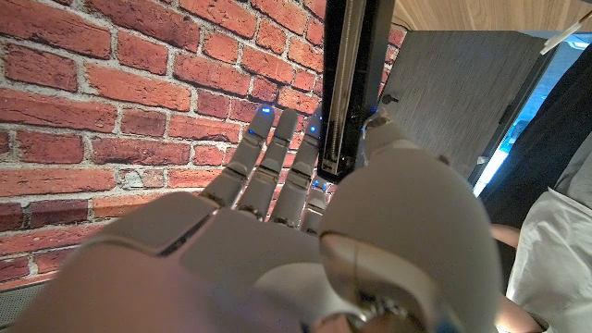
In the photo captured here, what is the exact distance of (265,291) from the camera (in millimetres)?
55

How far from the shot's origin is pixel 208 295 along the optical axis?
0.167ft

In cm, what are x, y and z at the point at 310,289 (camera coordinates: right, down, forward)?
(0.3, 2.9, 5.5)

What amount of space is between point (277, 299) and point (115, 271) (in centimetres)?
3.8

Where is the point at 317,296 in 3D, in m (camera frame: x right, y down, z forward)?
(0.005, 0.030, 0.054)

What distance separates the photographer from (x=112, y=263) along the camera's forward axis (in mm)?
49

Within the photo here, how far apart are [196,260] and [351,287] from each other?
0.134 ft

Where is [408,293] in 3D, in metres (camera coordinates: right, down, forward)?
(0.023, 0.024, 0.044)

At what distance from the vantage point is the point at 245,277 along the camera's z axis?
56 mm

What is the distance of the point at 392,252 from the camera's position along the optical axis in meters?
0.046

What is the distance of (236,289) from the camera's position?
5.4cm

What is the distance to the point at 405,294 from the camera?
0.045m

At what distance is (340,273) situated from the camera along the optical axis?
0.051m

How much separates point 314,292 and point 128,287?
4.4cm

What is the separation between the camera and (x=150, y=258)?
5.2 cm
